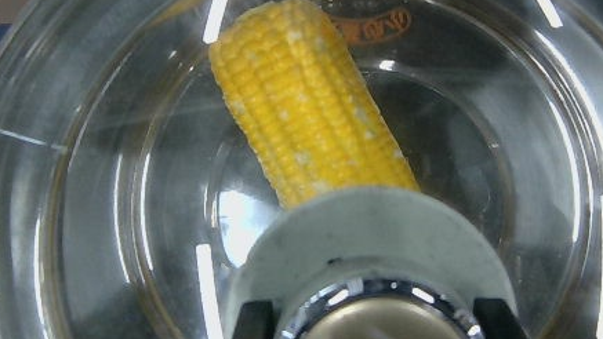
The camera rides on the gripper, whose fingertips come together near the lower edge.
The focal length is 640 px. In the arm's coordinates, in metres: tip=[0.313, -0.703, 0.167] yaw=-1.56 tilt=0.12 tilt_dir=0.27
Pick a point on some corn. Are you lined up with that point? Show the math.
Corn: pixel (304, 109)
Where the gripper would land: (371, 334)
Offset right in the image ~ -0.020 m
Offset up in the image ~ 0.056 m
Image right, in the arm's axes = (cos(yaw), sin(yaw)) = (cos(-1.56), sin(-1.56)) = (0.011, -1.000)
Image up, in the arm's axes = (-sin(yaw), cos(yaw)) = (1.000, 0.011)
Move = offset right * image right + offset up * image up = -0.020 * (0.011, -1.000) + 0.056 * (1.000, 0.011) = (0.056, 0.021) m
New position = tip + move = (0.313, -0.703) + (0.056, 0.021) = (0.369, -0.682) m
Length of the move = sqrt(0.056**2 + 0.021**2) = 0.060 m
Lined up (within 0.02 m)? 0.060 >= 0.02, so no
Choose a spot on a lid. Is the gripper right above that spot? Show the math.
Lid: pixel (556, 86)
Where the gripper would land: (371, 334)
Offset right in the image ~ 0.079 m
Offset up in the image ~ 0.063 m
Image right, in the arm's axes = (cos(yaw), sin(yaw)) = (cos(-1.56), sin(-1.56)) = (0.011, -1.000)
Image up, in the arm's axes = (-sin(yaw), cos(yaw)) = (1.000, 0.011)
Move = offset right * image right + offset up * image up = 0.079 * (0.011, -1.000) + 0.063 * (1.000, 0.011) = (0.064, -0.078) m
New position = tip + move = (0.313, -0.703) + (0.064, -0.078) = (0.377, -0.781) m
Length of the move = sqrt(0.064**2 + (-0.078)**2) = 0.101 m
Lined up (within 0.02 m)? 0.101 >= 0.02, so no
